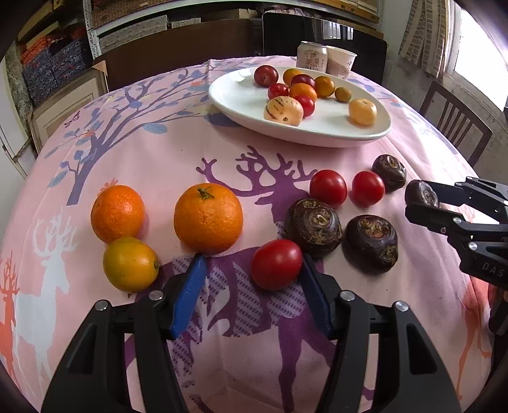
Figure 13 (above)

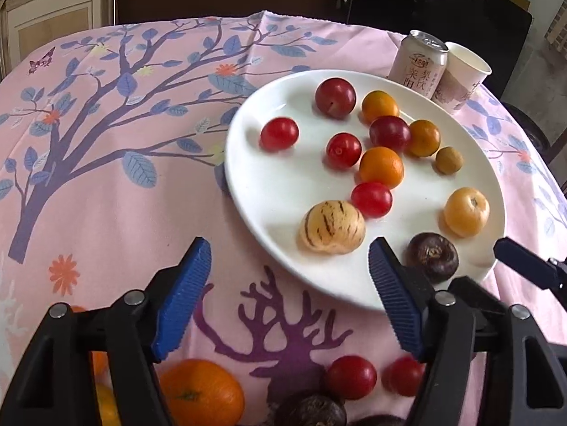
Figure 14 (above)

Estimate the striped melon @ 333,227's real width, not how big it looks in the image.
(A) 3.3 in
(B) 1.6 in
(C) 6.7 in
B
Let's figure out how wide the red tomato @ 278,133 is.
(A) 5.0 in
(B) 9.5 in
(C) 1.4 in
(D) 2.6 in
C
